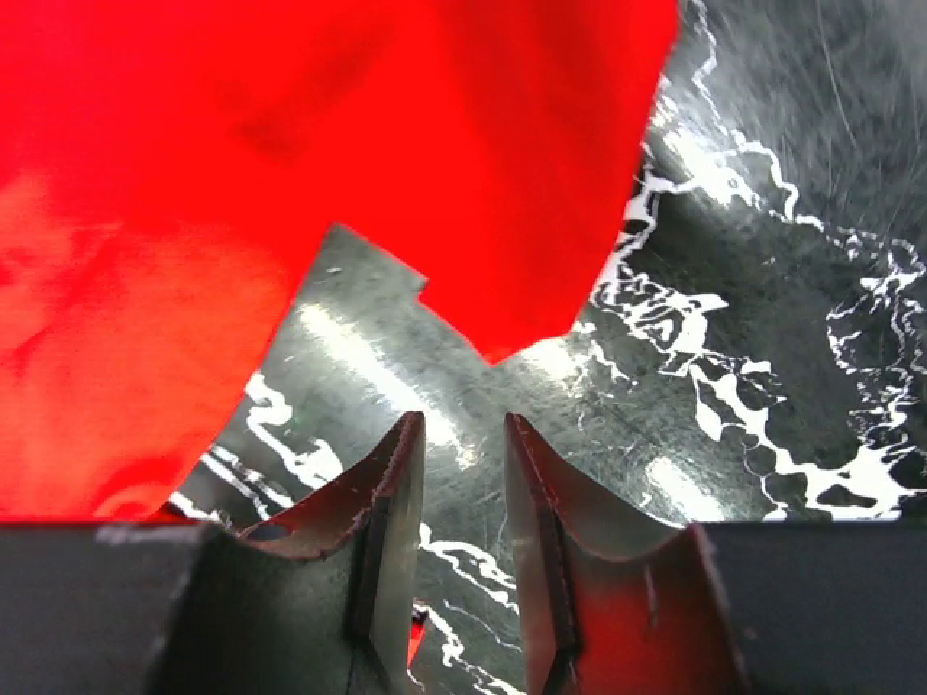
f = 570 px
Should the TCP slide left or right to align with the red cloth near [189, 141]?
That's left.

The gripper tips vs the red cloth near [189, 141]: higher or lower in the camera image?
In the camera image, the gripper tips appear lower than the red cloth near [189, 141].

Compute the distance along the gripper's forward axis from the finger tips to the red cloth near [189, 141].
It's 5.6 cm.

